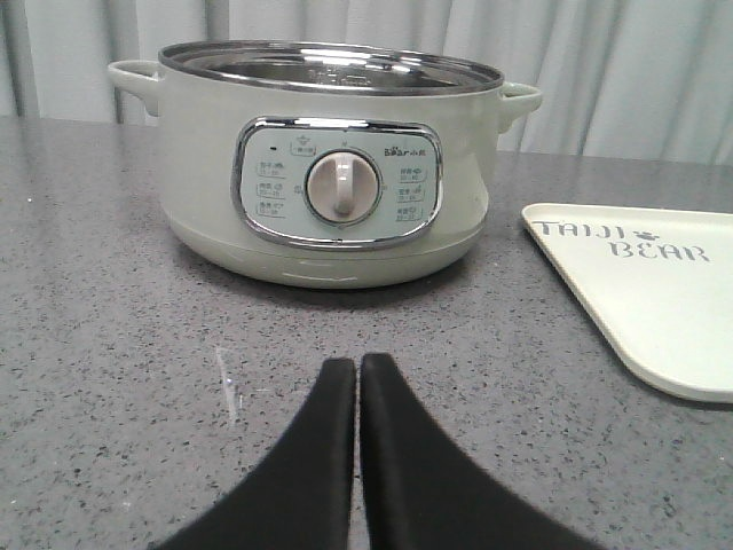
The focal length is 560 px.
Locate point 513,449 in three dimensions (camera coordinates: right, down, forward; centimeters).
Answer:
(7.3, 9.0, 26.0)

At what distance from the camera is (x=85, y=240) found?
429 millimetres

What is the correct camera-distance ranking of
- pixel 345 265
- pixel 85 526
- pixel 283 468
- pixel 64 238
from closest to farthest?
1. pixel 283 468
2. pixel 85 526
3. pixel 345 265
4. pixel 64 238

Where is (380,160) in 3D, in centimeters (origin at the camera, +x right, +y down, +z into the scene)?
(1.5, -5.0, 31.3)

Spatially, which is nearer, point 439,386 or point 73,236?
point 439,386

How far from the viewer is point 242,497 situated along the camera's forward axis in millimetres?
69

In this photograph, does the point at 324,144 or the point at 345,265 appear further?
the point at 345,265

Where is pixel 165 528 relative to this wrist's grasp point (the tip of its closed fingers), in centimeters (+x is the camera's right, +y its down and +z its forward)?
(-7.0, 7.2, 9.1)

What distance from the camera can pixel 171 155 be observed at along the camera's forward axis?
0.361 metres

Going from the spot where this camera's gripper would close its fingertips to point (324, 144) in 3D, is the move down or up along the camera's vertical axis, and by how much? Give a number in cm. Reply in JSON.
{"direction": "up", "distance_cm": 8.7}

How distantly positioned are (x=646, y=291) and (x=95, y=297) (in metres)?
0.369

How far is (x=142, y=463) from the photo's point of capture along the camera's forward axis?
0.780 ft

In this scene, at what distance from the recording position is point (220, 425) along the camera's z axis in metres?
0.261

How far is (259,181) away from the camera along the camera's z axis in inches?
12.45

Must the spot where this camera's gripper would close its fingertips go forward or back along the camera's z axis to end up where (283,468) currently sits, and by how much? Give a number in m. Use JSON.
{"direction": "back", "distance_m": 0.044}

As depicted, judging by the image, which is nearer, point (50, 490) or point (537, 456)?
point (50, 490)

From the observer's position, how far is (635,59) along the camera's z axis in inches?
28.23

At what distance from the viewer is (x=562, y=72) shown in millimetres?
719

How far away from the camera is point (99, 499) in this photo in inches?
8.70

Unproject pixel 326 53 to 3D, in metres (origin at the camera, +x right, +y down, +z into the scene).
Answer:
(-0.024, -0.177, 0.510)

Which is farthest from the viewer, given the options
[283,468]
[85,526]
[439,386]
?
[439,386]

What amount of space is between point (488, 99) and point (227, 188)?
0.550 ft

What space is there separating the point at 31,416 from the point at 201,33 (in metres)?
0.574

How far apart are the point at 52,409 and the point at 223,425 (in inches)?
3.13

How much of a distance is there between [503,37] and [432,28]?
3.62 inches

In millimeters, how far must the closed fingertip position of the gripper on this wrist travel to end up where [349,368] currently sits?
14

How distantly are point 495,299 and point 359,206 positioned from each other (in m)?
0.130
